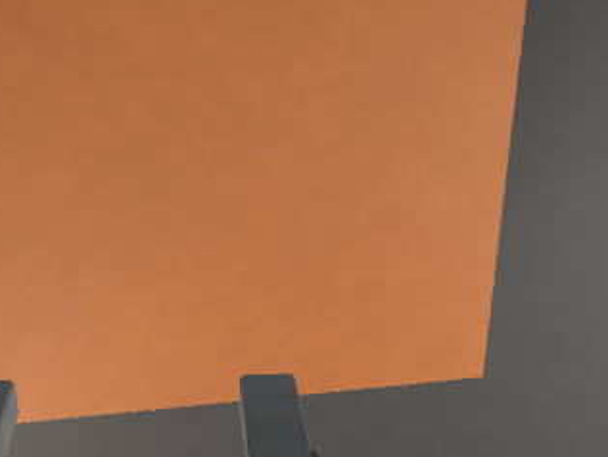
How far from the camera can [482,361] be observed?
26.5 cm

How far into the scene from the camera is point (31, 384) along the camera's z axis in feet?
0.77

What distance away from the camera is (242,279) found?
23.0 cm

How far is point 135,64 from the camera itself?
0.19m

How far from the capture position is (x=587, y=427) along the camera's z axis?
0.39 metres

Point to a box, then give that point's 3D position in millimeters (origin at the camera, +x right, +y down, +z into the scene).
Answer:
(139, 102), at (-47, -36, 195)

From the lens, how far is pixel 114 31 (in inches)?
7.23

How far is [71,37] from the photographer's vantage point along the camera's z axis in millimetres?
182

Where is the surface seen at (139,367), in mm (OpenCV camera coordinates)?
(-57, 48, 240)

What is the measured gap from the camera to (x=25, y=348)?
0.746 ft
